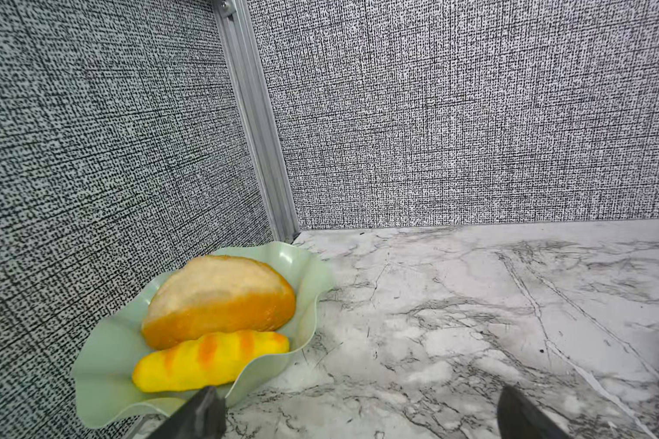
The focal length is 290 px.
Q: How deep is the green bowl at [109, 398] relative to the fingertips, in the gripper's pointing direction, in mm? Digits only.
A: 77
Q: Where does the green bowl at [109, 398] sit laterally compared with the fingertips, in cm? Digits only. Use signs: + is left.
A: 17.8
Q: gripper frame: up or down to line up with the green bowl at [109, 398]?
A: down
